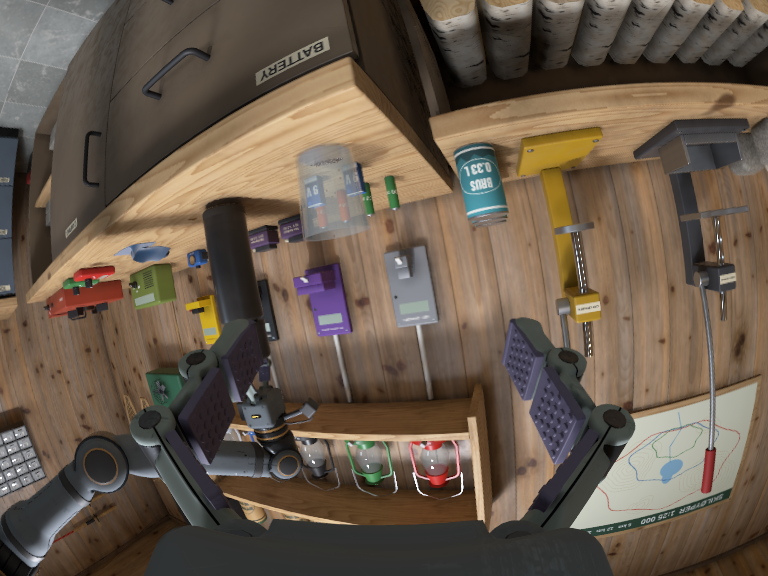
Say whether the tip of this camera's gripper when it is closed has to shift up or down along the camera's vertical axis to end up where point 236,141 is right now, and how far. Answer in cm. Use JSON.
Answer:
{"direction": "up", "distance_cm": 18.2}

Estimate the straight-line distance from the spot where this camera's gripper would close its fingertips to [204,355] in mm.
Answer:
71

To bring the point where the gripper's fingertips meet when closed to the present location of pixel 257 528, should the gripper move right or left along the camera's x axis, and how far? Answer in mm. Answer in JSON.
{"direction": "left", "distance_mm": 24}

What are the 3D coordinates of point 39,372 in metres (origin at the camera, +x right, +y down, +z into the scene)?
(-1.990, 0.488, 1.150)

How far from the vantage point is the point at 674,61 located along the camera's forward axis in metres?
0.54

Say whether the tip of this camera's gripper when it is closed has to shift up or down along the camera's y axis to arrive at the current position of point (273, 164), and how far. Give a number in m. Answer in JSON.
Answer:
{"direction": "up", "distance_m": 0.188}

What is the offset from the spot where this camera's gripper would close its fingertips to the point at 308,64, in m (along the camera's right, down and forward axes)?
(-0.080, -0.263, 0.161)

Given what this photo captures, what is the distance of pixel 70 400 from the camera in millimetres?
1309

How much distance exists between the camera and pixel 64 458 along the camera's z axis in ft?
3.77

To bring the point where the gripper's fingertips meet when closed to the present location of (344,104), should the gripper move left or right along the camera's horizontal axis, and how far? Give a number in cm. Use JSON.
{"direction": "left", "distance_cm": 3.8}

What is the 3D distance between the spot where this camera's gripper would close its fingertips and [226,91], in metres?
0.39

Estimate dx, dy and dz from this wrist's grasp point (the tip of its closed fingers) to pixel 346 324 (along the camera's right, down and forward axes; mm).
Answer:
(-108, 83, 828)

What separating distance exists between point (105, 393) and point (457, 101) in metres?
2.45

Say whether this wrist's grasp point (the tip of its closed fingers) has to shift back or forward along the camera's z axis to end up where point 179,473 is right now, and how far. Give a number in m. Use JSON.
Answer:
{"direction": "back", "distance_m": 0.076}

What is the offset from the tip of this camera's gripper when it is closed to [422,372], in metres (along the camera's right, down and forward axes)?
(0.110, 0.217, 0.789)

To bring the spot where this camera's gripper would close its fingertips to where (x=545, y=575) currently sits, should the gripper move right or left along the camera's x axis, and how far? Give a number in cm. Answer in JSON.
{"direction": "right", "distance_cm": 2.4}

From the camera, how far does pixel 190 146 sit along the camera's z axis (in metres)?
0.34

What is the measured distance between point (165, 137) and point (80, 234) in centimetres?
34.4

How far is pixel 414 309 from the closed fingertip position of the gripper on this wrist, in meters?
0.76

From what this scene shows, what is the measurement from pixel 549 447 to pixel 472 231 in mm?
792
